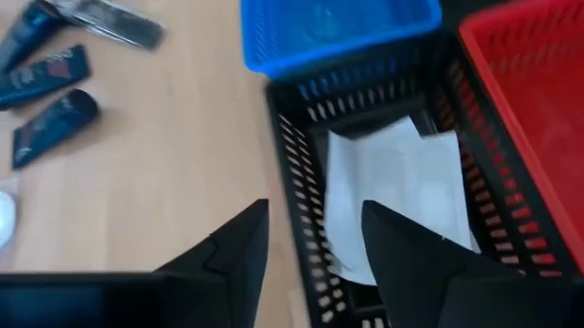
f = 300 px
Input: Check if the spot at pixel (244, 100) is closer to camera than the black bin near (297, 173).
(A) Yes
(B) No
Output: B
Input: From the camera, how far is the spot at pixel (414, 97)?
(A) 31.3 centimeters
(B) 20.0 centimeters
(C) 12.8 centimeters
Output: B
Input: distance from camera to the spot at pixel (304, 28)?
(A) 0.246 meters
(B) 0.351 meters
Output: A
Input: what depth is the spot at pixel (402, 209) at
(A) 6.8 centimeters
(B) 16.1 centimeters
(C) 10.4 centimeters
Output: B
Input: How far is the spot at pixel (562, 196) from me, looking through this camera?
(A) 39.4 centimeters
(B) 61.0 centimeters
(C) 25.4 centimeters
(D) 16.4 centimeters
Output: D
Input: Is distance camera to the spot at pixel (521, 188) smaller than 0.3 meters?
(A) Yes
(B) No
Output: A
